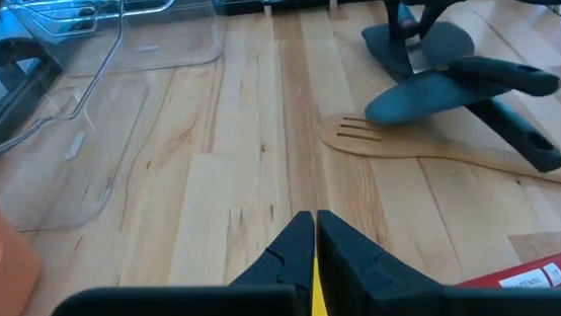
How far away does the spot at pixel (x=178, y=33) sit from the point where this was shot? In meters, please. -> Looks like 0.460 m.
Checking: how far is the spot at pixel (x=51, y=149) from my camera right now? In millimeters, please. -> About 369 mm from the camera.
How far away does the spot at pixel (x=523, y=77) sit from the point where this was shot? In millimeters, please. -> Around 229 mm.
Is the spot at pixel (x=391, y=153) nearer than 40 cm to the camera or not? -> yes
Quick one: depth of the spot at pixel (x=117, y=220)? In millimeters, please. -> I'd estimate 294 mm.
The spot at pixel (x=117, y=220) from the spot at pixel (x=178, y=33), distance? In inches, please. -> It comes to 11.1 in.
